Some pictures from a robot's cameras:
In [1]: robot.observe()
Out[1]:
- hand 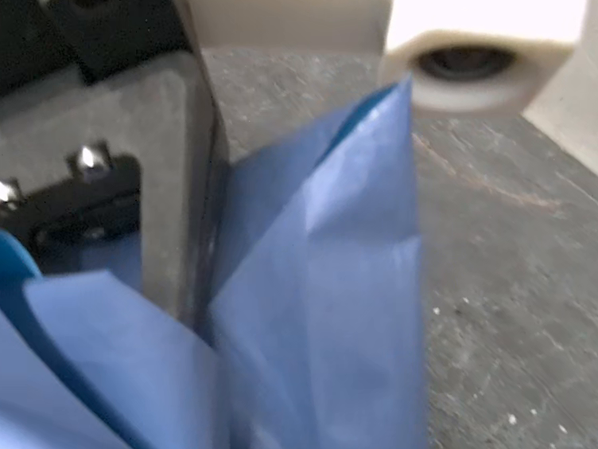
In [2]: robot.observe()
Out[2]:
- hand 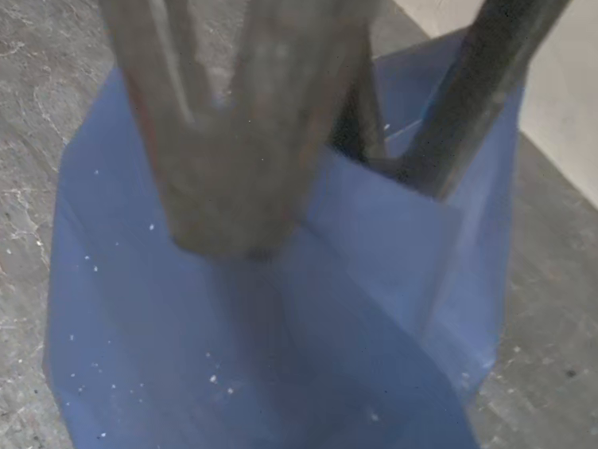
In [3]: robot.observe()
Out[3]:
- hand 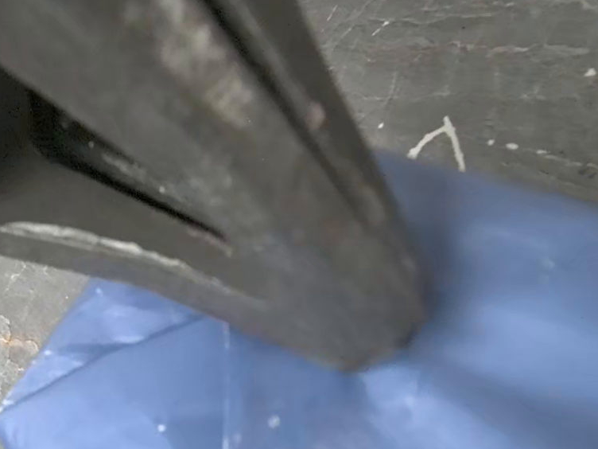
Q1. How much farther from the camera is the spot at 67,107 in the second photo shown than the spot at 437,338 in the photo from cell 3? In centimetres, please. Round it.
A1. 31 cm

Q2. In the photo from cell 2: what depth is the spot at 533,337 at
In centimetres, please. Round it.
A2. 42 cm

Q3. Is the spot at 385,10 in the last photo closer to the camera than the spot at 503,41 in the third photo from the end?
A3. No

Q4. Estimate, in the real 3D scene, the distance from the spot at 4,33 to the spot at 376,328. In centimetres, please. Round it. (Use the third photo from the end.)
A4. 9 cm

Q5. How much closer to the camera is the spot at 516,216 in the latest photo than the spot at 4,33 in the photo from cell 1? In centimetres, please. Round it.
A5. 2 cm

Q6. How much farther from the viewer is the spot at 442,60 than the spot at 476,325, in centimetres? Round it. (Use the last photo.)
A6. 20 cm

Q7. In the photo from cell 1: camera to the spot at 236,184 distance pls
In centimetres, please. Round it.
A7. 13 cm

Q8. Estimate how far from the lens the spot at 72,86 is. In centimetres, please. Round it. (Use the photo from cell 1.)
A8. 10 cm

